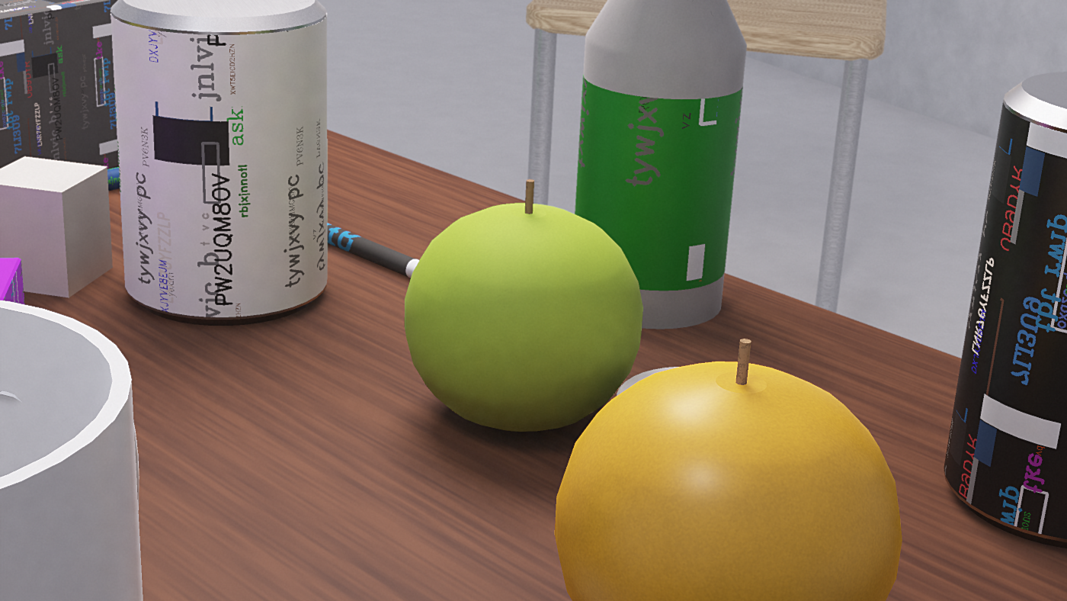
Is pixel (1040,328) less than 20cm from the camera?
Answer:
no
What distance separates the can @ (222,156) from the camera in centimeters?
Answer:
Estimated at 52.7cm.
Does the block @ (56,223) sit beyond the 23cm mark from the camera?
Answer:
yes
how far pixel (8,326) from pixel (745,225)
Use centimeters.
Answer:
Approximately 238.2cm.
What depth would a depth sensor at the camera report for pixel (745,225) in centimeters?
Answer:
Depth: 261.8cm.
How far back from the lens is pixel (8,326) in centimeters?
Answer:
28.3cm from the camera.
